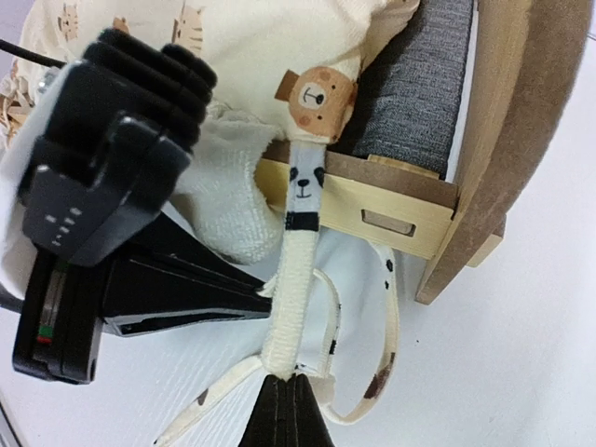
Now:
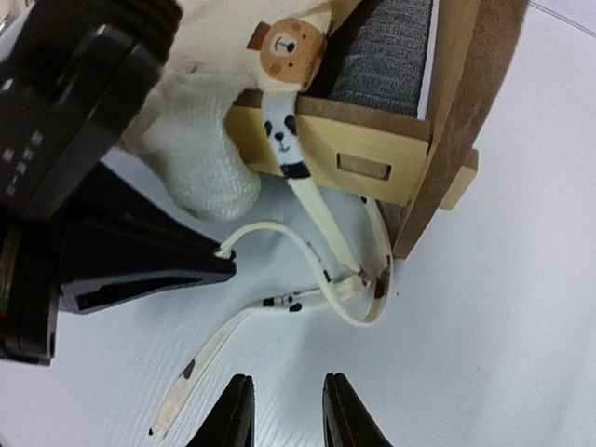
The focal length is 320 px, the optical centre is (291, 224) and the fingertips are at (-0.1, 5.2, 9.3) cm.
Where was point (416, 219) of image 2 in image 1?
[441, 273]
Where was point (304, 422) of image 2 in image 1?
out of view
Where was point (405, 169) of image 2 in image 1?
[429, 229]
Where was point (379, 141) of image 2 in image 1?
[403, 203]
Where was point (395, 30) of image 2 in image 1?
[429, 69]
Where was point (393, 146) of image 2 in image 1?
[417, 209]
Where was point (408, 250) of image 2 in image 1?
[432, 297]
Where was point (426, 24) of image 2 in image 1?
[463, 62]
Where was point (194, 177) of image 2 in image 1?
[221, 224]
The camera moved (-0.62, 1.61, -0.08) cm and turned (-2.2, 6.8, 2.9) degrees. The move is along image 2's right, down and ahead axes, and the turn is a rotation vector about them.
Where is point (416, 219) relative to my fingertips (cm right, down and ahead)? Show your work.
In image 1: (441, 273)
Lens distortion: too large to triangulate
Depth ≈ 12.3 cm
Right of the camera ≈ 5.1 cm
Down from the camera ≈ -0.2 cm
From the fingertips = (right, down, depth) - fingertips = (5.1, -0.2, 12.3) - (-0.1, 5.2, 9.3) = (5.2, -5.4, 3.0) cm
Between the fingers? no
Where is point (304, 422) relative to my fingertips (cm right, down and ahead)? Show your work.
In image 1: out of view, so can't triangulate
Depth ≈ 15.5 cm
Right of the camera ≈ 0.7 cm
Down from the camera ≈ 11.0 cm
From the fingertips = (right, down, depth) - fingertips = (0.7, 11.0, 15.5) - (-0.1, 5.2, 9.3) = (0.8, 5.8, 6.2) cm
Between the fingers? no
